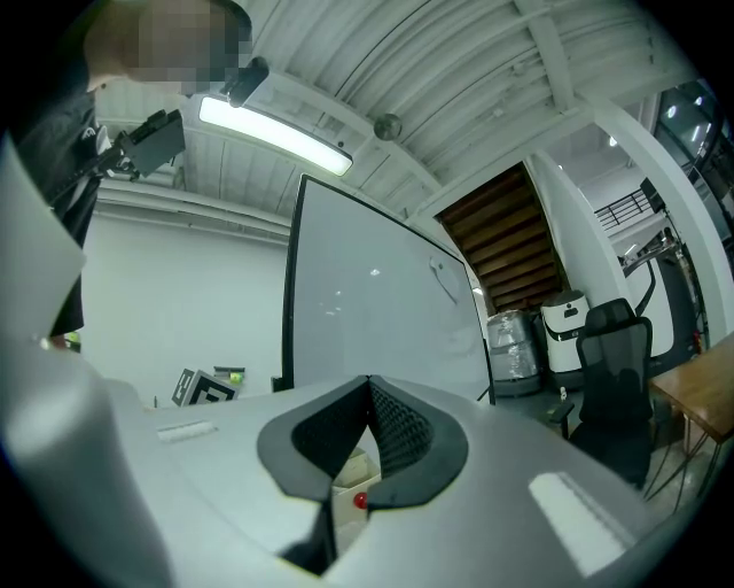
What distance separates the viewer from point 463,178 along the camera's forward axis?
1.371 metres

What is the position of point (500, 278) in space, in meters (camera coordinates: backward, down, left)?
(-2.188, -0.201, -1.947)

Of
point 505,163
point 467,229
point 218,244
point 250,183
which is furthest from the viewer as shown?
point 467,229

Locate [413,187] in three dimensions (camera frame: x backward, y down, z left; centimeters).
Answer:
(-173.9, -116.9, -50.6)

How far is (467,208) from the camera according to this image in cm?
177.1

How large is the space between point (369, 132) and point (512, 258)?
7.548ft

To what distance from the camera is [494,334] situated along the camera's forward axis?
1827 mm

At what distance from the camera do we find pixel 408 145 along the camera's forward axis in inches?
49.71

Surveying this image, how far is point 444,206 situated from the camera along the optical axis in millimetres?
1708

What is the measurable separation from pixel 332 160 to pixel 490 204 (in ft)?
6.009

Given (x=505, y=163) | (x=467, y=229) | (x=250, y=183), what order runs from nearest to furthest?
(x=505, y=163)
(x=250, y=183)
(x=467, y=229)

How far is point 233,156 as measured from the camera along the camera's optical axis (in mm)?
1101

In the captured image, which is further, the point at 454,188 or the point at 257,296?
the point at 257,296

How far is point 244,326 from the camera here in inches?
60.17

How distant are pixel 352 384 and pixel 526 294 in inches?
122.13

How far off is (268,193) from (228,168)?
49.7 cm

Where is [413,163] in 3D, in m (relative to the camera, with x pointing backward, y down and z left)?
(-1.295, -1.129, -0.397)

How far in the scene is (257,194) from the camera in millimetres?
1564

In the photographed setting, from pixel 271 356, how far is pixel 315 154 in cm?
185.1

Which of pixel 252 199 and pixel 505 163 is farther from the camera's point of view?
pixel 252 199

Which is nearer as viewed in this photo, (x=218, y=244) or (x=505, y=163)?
(x=505, y=163)

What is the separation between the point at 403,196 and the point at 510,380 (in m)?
2.572

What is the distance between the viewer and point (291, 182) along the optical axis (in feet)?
4.968
